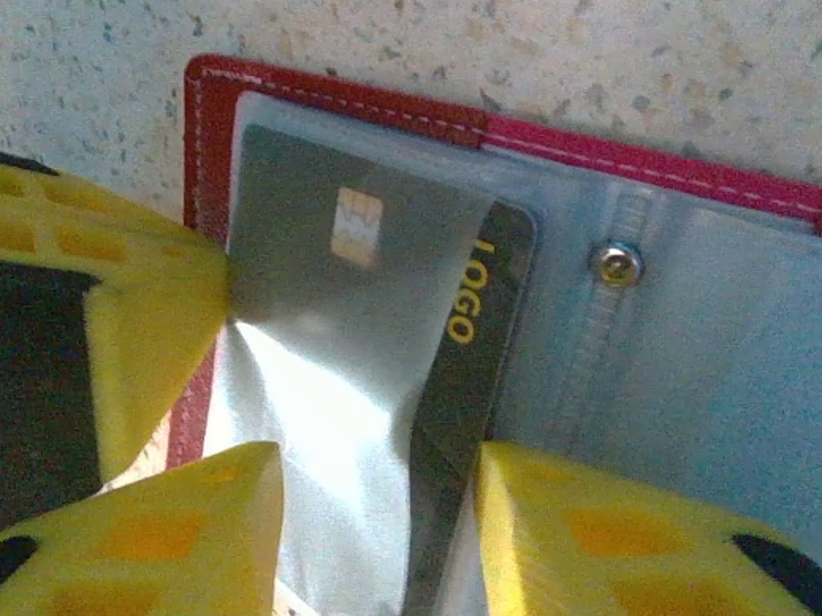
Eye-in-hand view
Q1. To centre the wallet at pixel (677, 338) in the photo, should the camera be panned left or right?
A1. right

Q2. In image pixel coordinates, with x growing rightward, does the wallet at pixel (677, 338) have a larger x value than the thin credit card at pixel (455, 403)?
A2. yes

